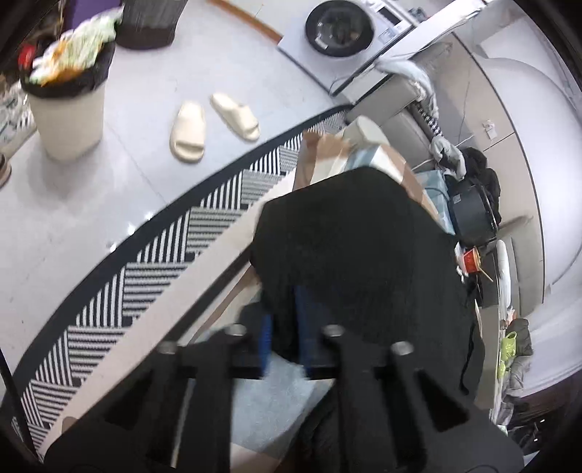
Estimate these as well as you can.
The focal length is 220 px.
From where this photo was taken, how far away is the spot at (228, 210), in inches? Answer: 27.5 inches
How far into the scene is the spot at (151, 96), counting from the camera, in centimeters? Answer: 68.8 centimeters
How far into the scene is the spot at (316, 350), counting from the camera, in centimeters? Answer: 7.0 centimeters
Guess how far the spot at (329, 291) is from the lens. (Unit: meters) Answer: 0.140 meters
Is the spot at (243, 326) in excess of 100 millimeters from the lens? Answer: nope
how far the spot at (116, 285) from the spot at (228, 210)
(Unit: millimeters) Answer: 412 millimeters
